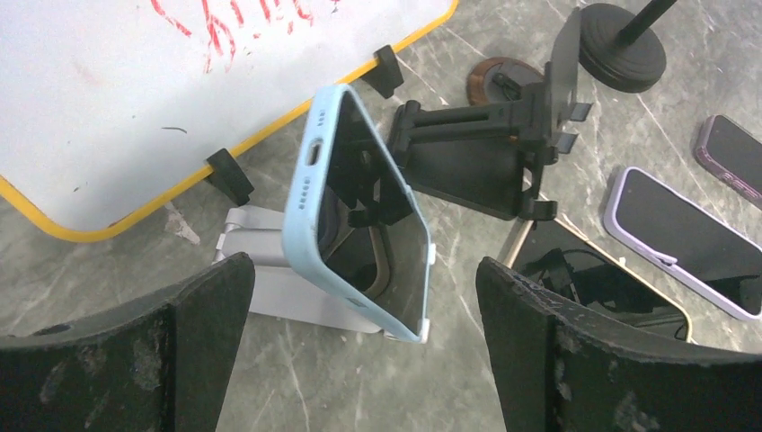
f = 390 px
Query: Compared with the spot now at the image centre, does the round-based pole stand seen at x=623, y=56 slip out of the picture earlier or later when the camera turns left?
a. later
b. earlier
Result: b. earlier
Query: Does the round-based pole stand seen at x=623, y=56 come after or before the image centre in a left-to-right scan?
a. after
b. before
Result: a. after
